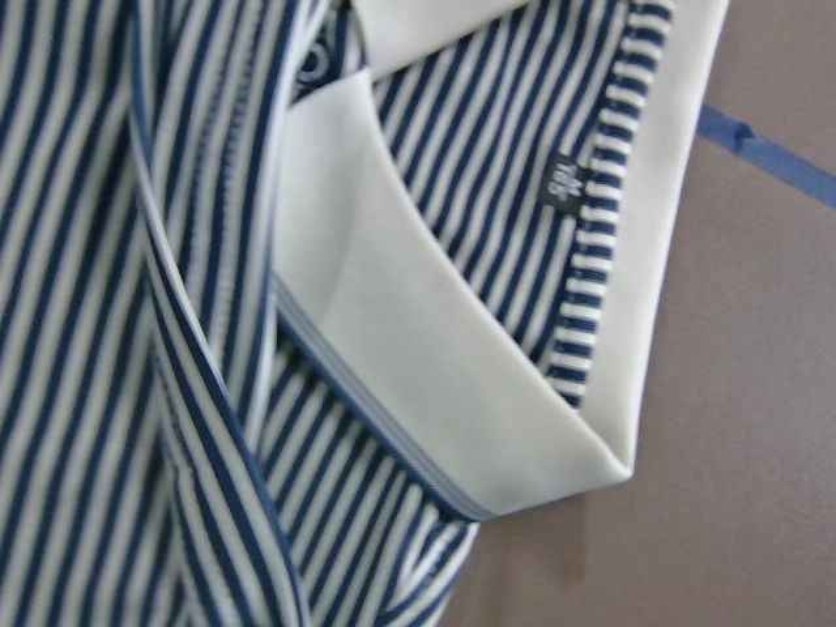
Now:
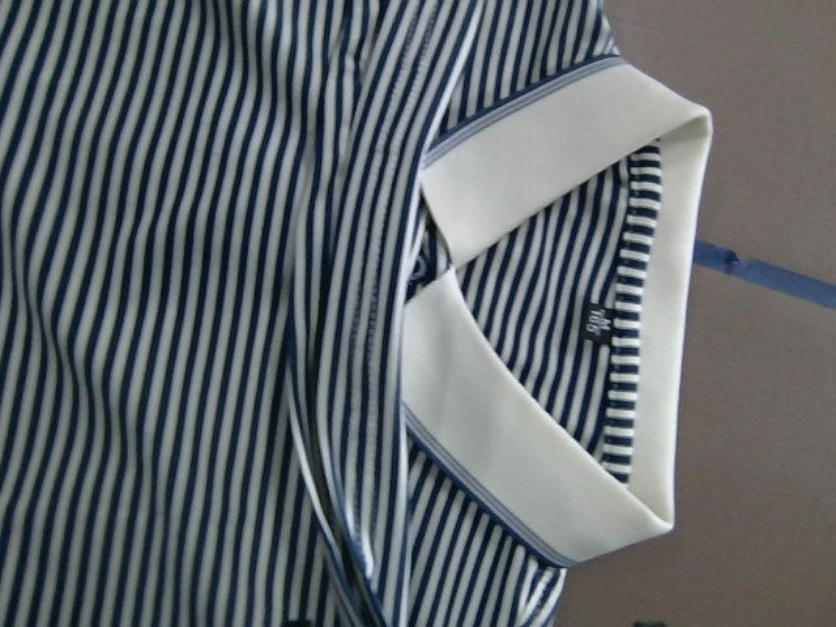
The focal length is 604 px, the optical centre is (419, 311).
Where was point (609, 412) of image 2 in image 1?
[565, 308]
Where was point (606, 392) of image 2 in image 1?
[564, 280]
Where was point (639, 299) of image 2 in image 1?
[624, 159]
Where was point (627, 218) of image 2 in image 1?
[622, 43]
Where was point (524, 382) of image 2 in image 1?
[452, 256]
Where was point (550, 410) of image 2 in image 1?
[484, 299]
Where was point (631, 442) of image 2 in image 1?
[590, 352]
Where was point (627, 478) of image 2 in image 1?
[579, 402]
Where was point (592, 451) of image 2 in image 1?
[535, 360]
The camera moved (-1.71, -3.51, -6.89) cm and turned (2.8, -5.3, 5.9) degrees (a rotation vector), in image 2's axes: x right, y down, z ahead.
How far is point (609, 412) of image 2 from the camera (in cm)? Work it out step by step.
Match in image 1: (565, 308)
Lens distortion: small
With the camera's turn undone = (565, 308) rotated by (-2.8, 5.3, -5.9) degrees = (626, 319)
Shift in y = 319 - 412 = -93 px
Pixels from centre = 319 - 311 = 8 px
Depth = (focal length * move down - pixels from centre * move ahead) / shift = (604 * (-3.51) - 8 * (-6.89)) / (-93) = (-2120.04 - (-55.12)) / (-93) = -2064.92 / (-93) = 22.2 cm
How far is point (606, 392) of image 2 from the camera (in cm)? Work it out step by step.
Match in image 1: (564, 280)
Lens distortion: small
With the camera's turn undone = (564, 280) rotated by (-2.8, 5.3, -5.9) degrees = (622, 291)
Shift in y = 291 - 392 = -101 px
Pixels from centre = 291 - 311 = -20 px
Depth = (focal length * move down - pixels from centre * move ahead) / shift = (604 * (-3.51) - (-20) * (-6.89)) / (-101) = (-2120.04 - 137.8) / (-101) = -2257.84 / (-101) = 22.4 cm
